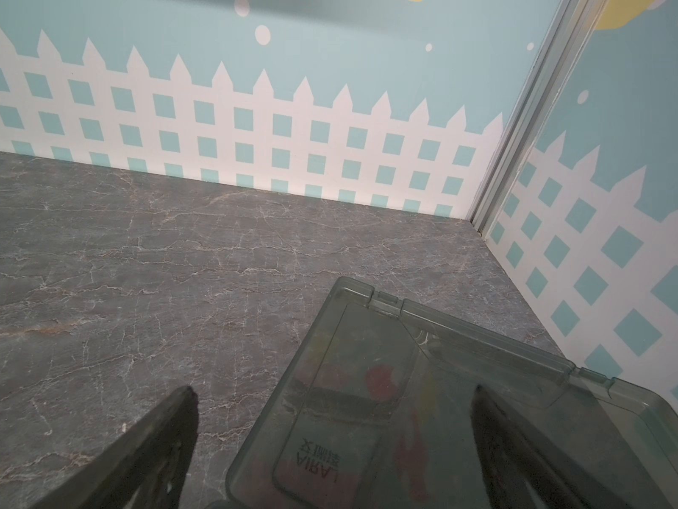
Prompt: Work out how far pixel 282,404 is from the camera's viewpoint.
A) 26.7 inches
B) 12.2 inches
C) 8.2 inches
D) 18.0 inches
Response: C

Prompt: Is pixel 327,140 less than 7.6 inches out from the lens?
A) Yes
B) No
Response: B

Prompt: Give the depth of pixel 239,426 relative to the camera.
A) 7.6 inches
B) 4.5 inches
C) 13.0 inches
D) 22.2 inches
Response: A

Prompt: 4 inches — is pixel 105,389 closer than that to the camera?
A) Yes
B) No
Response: B

